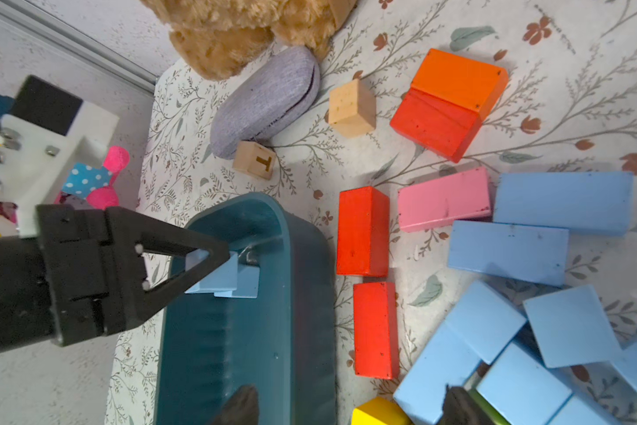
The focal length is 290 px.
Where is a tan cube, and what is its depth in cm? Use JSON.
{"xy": [350, 98], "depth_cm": 23.6}
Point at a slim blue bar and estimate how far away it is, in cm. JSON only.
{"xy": [584, 203], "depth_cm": 15.4}
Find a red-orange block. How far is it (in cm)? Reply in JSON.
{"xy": [376, 322], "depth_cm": 20.8}
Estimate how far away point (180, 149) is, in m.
0.47
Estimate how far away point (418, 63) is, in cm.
24.1
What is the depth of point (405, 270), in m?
0.22
